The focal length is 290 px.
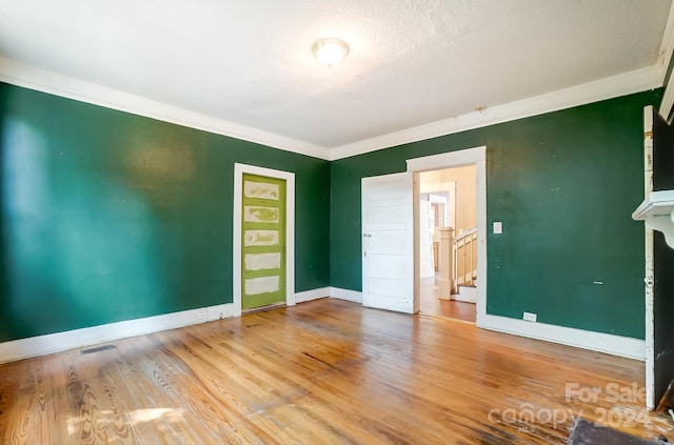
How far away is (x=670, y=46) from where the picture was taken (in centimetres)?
223

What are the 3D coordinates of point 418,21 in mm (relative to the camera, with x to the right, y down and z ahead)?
(593, -1462, 2090)

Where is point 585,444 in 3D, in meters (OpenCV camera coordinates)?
(1.37, 1.23, 1.59)

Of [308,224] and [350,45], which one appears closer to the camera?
[350,45]

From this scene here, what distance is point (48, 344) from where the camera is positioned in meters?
2.80

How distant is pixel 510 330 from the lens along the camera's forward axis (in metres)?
3.42

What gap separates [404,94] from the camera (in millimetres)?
3227

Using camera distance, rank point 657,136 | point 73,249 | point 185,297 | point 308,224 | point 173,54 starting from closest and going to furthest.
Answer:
point 657,136 < point 173,54 < point 73,249 < point 185,297 < point 308,224

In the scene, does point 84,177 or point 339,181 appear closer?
point 84,177

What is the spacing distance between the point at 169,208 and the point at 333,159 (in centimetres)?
297

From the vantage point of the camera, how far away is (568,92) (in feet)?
10.2

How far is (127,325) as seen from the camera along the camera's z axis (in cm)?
324

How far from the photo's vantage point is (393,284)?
14.7ft

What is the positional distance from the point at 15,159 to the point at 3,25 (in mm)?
1145

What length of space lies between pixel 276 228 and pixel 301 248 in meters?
0.59

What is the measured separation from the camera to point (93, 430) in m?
1.72

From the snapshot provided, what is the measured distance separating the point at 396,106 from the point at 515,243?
86.7 inches

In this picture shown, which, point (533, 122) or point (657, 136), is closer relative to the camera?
point (657, 136)

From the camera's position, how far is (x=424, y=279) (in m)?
7.66

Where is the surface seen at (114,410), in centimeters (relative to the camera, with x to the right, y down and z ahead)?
(-149, 126, 192)

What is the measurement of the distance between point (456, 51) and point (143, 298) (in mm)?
4139

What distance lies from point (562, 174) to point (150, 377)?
4478 mm

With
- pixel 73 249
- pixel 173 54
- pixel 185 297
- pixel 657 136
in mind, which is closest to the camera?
pixel 657 136
